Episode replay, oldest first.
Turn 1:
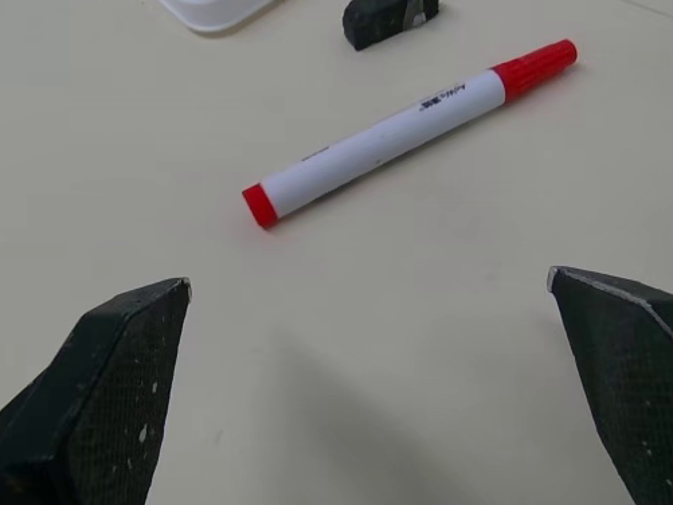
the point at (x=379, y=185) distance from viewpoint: 17.8 cm
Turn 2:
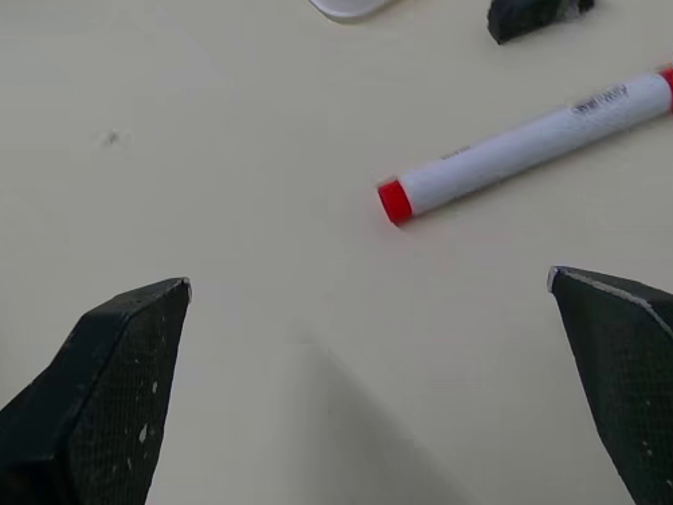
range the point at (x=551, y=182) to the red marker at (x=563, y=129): 1.7 cm
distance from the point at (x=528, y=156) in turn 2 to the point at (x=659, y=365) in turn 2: 10.7 cm
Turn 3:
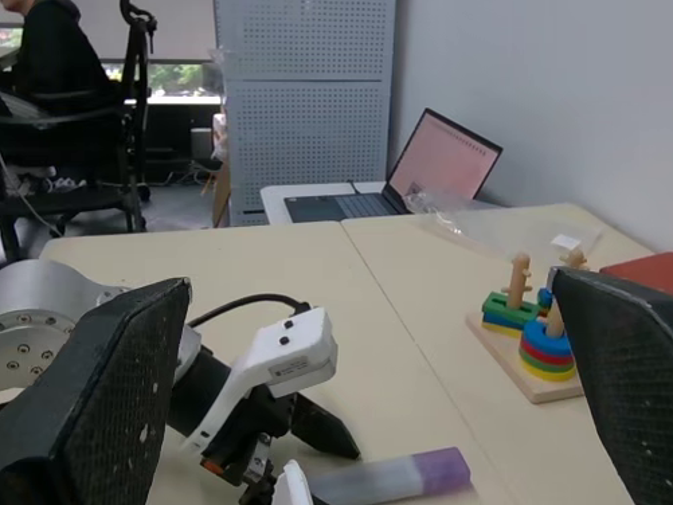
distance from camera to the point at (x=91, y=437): 6.2 cm
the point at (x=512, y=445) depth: 41.2 cm
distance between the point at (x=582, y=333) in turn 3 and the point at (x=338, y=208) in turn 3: 128.8 cm
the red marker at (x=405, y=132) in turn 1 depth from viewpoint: 17.7 cm
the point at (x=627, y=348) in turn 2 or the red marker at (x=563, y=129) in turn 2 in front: the point at (x=627, y=348) in turn 2
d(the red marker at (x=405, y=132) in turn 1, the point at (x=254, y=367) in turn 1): 9.0 cm
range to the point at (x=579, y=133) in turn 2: 16.6 cm
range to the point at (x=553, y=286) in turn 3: 10.5 cm
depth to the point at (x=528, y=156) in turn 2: 16.7 cm
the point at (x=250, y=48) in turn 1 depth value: 22.2 cm
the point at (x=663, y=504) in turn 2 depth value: 7.2 cm
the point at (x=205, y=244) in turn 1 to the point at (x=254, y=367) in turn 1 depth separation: 2.9 cm
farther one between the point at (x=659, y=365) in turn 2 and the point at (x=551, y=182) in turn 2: the point at (x=551, y=182) in turn 2
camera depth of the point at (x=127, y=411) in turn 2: 7.1 cm
